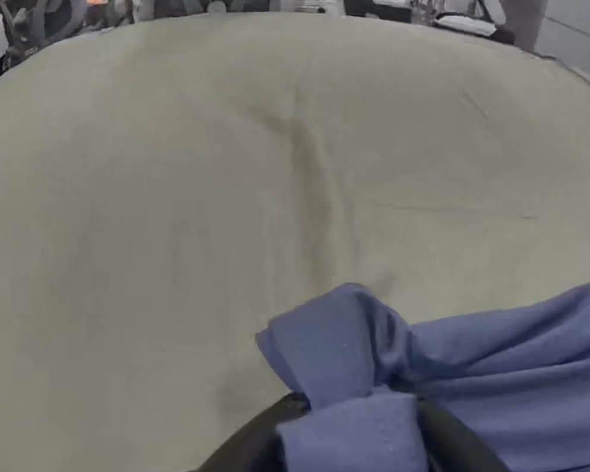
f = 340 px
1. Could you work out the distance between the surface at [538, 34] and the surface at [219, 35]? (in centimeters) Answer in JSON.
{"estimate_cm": 298}
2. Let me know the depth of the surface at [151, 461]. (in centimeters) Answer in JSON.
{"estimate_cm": 10}
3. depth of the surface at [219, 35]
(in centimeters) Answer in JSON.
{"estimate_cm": 57}
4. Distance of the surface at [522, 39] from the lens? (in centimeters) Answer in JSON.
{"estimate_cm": 231}
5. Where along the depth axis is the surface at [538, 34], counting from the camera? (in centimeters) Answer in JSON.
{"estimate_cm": 204}
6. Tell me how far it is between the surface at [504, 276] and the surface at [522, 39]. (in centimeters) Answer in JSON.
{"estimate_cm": 348}
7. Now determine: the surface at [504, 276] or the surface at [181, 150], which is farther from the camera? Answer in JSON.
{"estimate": "surface at [181, 150]"}
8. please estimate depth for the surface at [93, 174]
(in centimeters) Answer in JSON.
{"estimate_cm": 24}
